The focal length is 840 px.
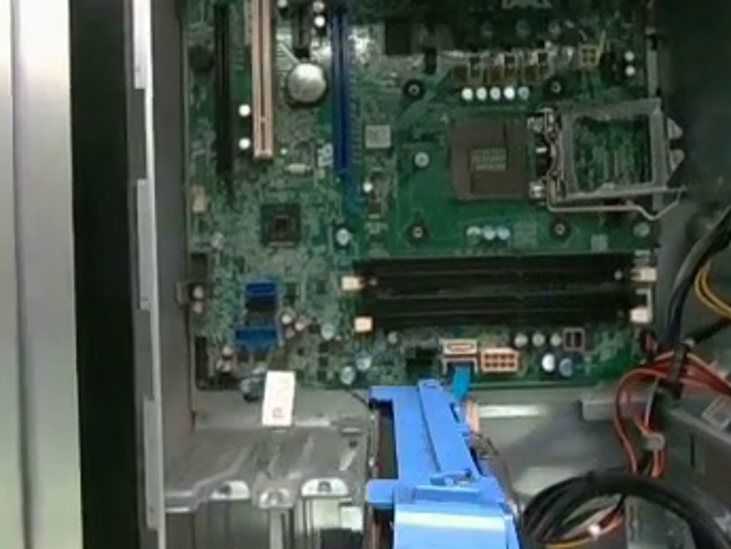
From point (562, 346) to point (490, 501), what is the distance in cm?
30.8

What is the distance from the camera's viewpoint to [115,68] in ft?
0.94

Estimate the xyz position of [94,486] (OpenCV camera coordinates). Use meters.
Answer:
(-0.092, 0.072, 0.288)

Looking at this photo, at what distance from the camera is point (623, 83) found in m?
0.43

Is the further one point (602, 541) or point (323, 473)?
point (602, 541)

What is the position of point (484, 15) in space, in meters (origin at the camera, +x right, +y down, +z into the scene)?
(0.063, -0.137, 0.437)

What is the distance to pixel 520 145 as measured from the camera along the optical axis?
437 millimetres

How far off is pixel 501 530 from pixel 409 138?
1.105 feet

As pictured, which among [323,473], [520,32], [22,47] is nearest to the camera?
[323,473]

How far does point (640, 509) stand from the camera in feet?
1.31

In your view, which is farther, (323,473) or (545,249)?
(545,249)

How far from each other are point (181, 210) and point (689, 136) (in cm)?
25.9

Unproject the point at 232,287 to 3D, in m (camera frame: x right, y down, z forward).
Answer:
(-0.070, 0.006, 0.442)

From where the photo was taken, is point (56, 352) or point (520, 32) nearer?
point (520, 32)

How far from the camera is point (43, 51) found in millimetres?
460

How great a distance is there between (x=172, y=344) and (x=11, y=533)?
0.518 ft

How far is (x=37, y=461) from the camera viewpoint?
0.47m

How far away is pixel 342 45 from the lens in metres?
0.43

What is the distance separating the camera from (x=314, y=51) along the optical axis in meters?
0.44

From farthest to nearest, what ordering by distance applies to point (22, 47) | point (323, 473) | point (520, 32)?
1. point (22, 47)
2. point (520, 32)
3. point (323, 473)

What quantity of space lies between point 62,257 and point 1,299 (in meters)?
0.04

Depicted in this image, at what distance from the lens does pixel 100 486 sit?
0.29 meters

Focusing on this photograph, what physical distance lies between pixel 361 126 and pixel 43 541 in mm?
286
